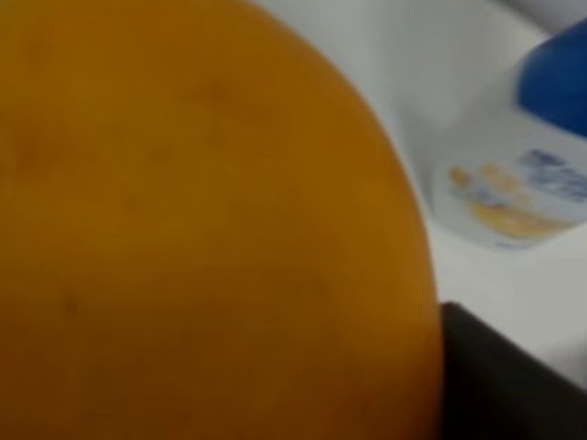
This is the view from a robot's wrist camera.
[request] Estimate the distance from the camera to the spot at pixel column 458, row 166. Measure in centimeters. Round it.
[reply] 30
[request] Compute the depth of the spot at pixel column 484, row 181 in camera coordinates. Measure in centimeters. Round it.
[reply] 29
[request] Verify: the spot at pixel column 457, row 283 has smaller depth from the camera than the spot at pixel column 557, row 131. True or false?
[reply] False.
[request] Distance, the spot at pixel column 557, row 131 to the spot at pixel column 544, row 26 in centimeters? Round it.
[reply] 15
